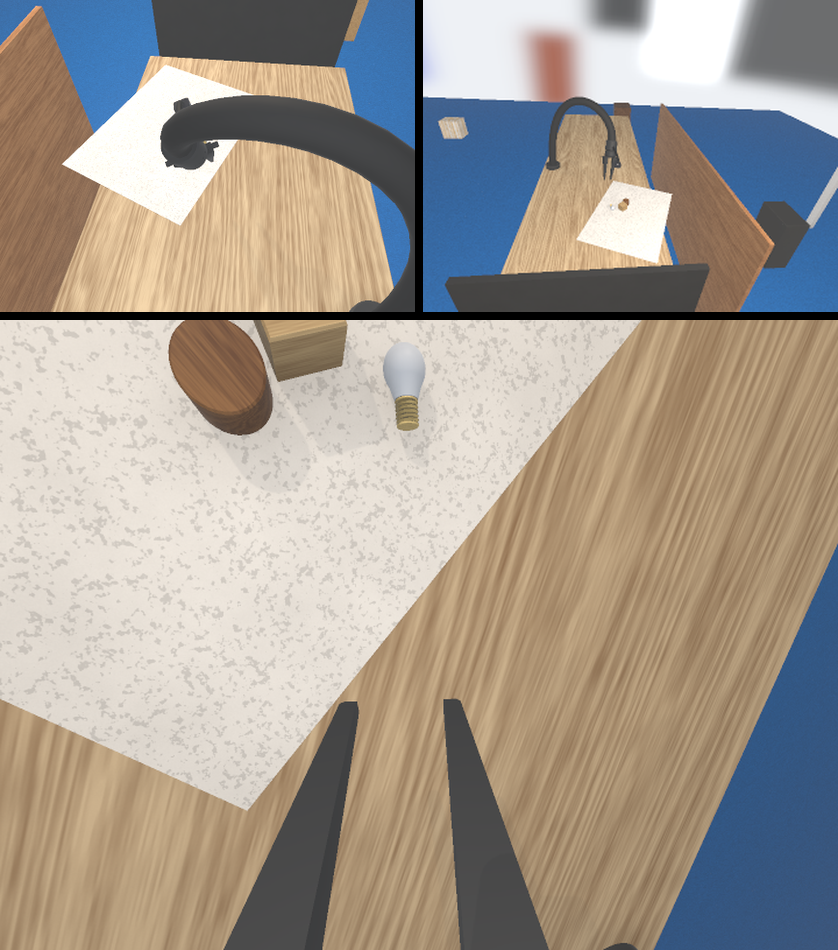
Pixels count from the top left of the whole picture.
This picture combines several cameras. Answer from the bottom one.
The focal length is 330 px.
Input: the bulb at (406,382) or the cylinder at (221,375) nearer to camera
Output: cylinder
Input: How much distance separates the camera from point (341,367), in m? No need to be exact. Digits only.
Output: 0.17
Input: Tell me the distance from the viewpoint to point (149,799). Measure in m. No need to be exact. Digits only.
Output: 0.18
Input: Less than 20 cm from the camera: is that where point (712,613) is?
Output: No.
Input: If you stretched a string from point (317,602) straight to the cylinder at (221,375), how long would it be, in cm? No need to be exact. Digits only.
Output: 10
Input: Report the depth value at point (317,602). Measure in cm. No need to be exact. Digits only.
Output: 19
